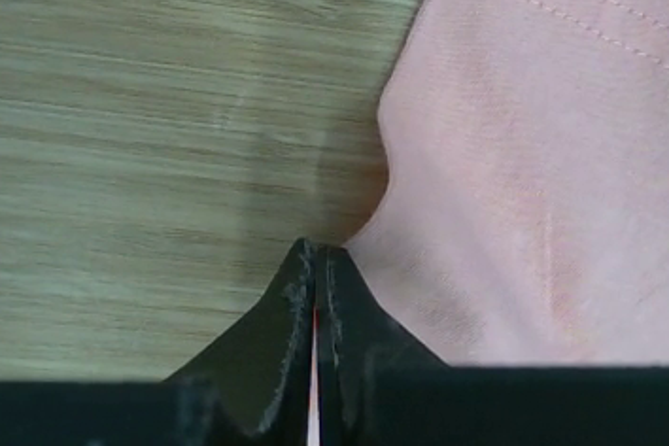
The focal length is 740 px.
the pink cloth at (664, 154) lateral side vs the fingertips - right
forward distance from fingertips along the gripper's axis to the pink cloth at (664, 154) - 0.017 m
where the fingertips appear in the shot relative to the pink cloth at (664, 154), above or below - below
